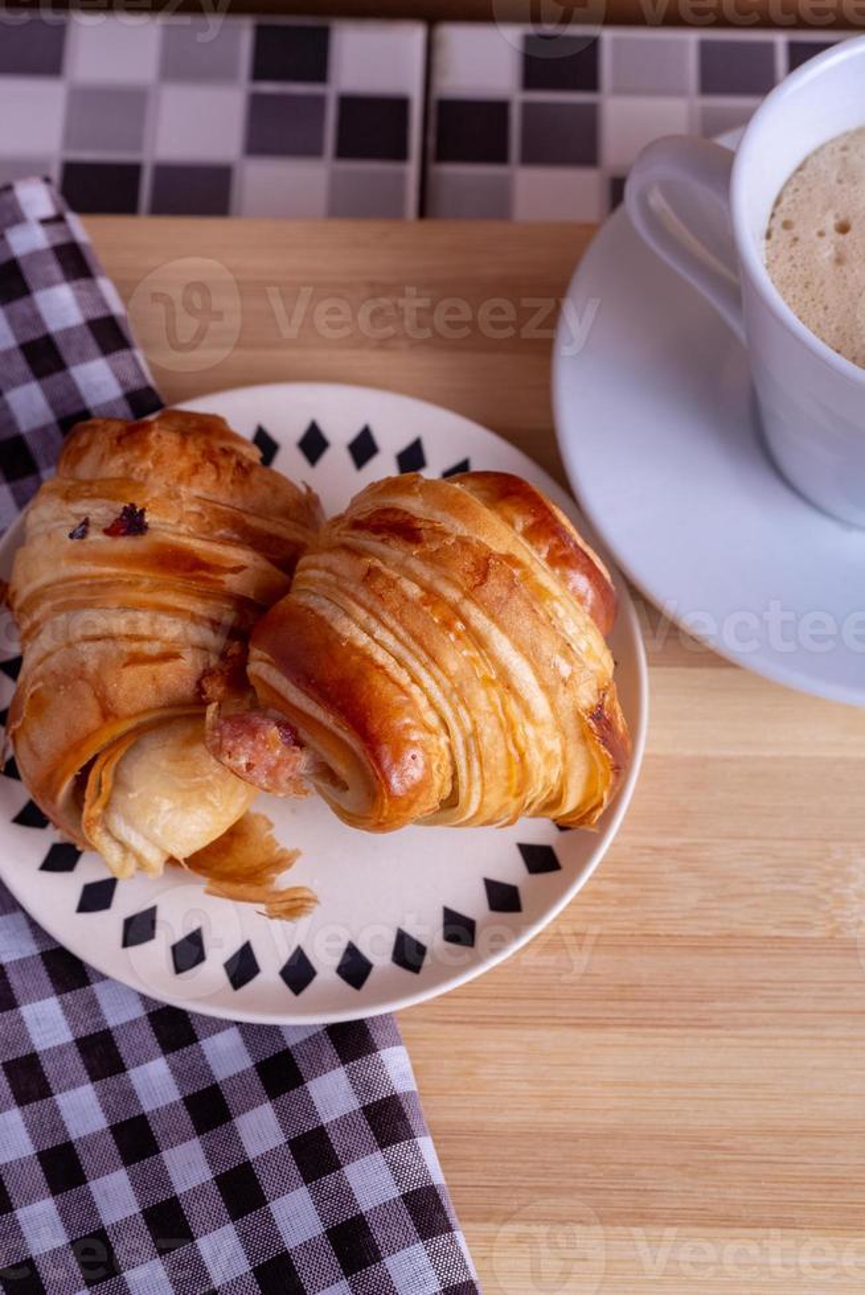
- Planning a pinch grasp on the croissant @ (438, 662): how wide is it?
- 7.8 cm.
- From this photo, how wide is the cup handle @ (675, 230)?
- 2.2 cm.
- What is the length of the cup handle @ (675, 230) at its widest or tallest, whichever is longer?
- 5.0 cm.
